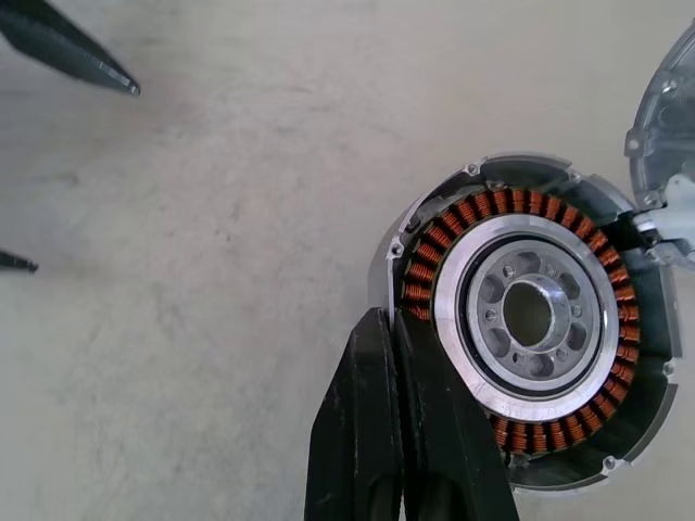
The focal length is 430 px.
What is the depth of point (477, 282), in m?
0.120
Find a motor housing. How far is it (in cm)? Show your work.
Location: (529, 316)
Opposite edges: (444, 181), (649, 443)
Size in pixels = sqrt((649 - 444)^2 + (443 - 181)^2) = 333 px
Physical size: about 8.4 cm
Depth = focal length * physical size / size in pixels = 430 * 8.4 / 333 = 10.8 cm
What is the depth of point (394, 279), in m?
0.119
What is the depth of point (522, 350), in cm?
10.8
